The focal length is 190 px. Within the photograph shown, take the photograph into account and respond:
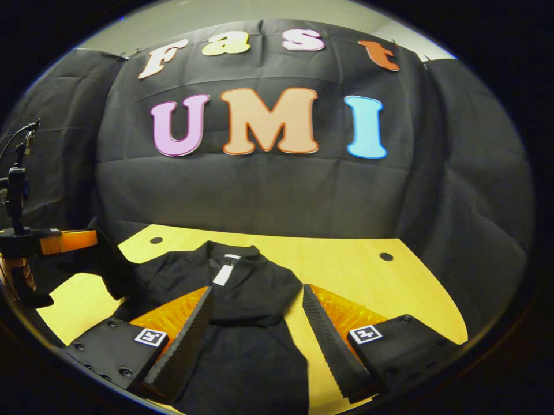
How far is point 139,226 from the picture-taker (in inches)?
31.13

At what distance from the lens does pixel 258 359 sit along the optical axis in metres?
0.21

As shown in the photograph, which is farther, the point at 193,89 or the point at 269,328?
the point at 193,89

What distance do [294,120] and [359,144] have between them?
0.26 metres

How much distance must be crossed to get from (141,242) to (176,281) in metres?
0.34

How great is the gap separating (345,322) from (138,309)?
16.10 inches

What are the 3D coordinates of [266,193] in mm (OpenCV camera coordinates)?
(-39, -63, 725)

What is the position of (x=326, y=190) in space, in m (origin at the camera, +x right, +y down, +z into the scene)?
(0.188, -0.076, 0.706)

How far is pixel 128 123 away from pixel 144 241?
0.67 m

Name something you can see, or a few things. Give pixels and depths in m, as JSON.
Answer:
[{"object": "garment", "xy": [247, 300], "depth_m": 0.360}]

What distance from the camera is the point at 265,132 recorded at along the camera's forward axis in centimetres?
65.4

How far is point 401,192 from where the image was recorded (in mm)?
687

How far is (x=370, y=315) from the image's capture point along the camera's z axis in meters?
0.09

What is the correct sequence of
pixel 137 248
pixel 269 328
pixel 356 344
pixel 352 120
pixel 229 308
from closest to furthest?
pixel 356 344 → pixel 269 328 → pixel 229 308 → pixel 137 248 → pixel 352 120

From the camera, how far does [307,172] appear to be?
0.69 meters

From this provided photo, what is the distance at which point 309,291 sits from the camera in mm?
127

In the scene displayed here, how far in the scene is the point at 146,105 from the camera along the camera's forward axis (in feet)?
2.02

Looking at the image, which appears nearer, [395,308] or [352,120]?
[395,308]
